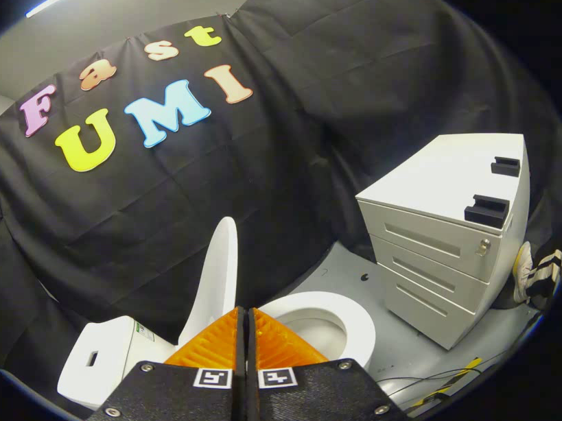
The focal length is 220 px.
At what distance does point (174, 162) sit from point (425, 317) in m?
1.131

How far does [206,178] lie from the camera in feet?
3.155

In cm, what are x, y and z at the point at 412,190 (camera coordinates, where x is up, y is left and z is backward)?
(5.2, -29.4, -44.0)

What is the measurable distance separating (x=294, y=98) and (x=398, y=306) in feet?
3.885

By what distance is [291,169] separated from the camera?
45.88 inches

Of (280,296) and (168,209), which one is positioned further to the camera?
(280,296)

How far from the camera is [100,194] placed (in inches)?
29.56

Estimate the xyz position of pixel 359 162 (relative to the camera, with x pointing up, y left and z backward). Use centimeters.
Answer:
(28.9, -42.0, -111.3)

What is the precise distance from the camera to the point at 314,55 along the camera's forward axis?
2.793 feet

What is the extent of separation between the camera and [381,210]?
0.472m

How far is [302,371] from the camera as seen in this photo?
6.4 cm

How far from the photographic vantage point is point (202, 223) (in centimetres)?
96.1

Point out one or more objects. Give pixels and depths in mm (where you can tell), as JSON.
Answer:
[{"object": "seat ring", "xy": [360, 326]}, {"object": "white three-drawer cabinet", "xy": [443, 246]}, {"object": "white toilet", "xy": [106, 361], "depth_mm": 221}]

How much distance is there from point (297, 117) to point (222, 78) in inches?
18.32

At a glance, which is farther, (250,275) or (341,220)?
(341,220)

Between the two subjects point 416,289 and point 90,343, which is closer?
point 90,343

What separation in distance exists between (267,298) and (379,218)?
89.7cm

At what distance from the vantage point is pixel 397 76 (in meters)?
0.690
